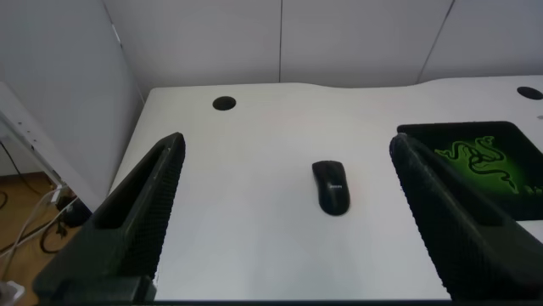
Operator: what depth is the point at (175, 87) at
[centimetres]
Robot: 74.3 cm
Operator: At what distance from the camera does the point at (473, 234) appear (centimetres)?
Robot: 7.1 cm
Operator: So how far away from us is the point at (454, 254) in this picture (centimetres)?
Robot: 7.8 cm
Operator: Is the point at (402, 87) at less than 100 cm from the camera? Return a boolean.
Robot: True
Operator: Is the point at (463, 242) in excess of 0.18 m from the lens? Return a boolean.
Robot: False
